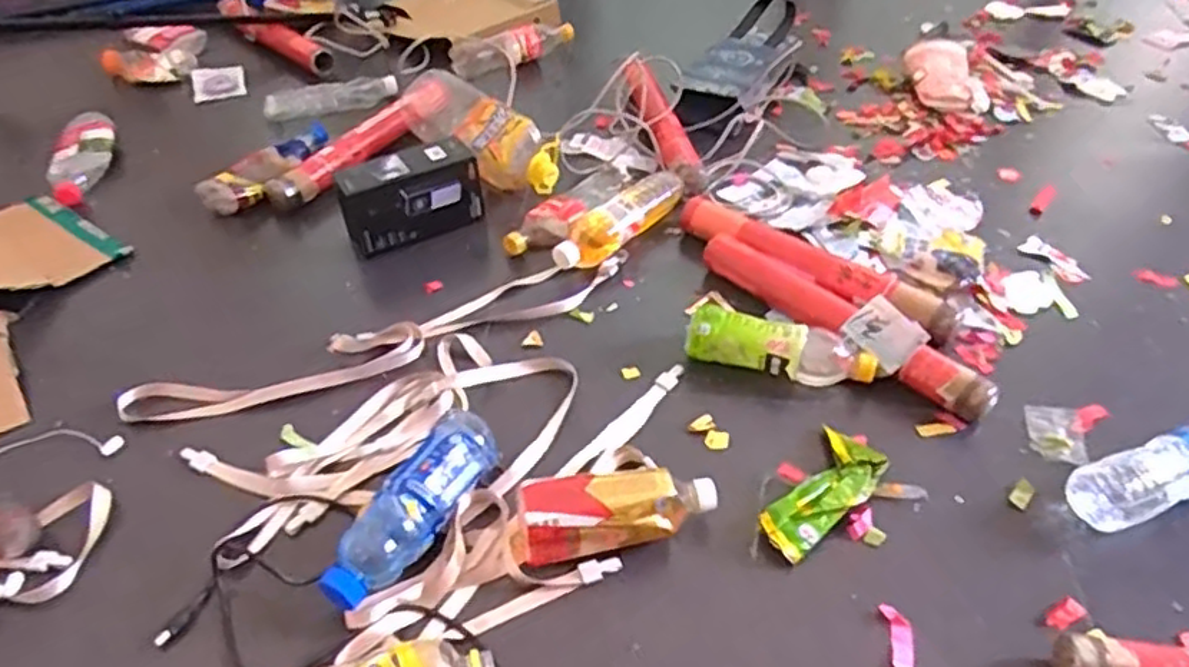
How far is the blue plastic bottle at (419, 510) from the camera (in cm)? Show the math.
Opposite edges: (484, 420), (334, 604)
Actual span: about 22.0 cm
Span in the image = sqrt((484 - 334)^2 + (604 - 420)^2) = 237 px
Focal length: about 810 px
Depth = focal length * actual span / span in the image = 810 * 22.0 / 237 = 75.2 cm
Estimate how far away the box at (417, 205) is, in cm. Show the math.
Opposite edges: (342, 216), (479, 173)
Actual span: about 19.5 cm
Span in the image = sqrt((479 - 342)^2 + (216 - 173)^2) = 144 px
Depth = focal length * actual span / span in the image = 810 * 19.5 / 144 = 109.7 cm
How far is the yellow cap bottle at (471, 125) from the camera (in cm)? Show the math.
Opposite edges: (408, 86), (554, 185)
Actual span: about 27.0 cm
Span in the image = sqrt((554 - 408)^2 + (185 - 86)^2) = 176 px
Depth = focal length * actual span / span in the image = 810 * 27.0 / 176 = 124.3 cm
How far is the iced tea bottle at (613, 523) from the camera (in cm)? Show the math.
Opposite edges: (514, 528), (715, 497)
Actual span: about 18.7 cm
Span in the image = sqrt((715 - 514)^2 + (528 - 497)^2) = 203 px
Depth = focal length * actual span / span in the image = 810 * 18.7 / 203 = 74.6 cm
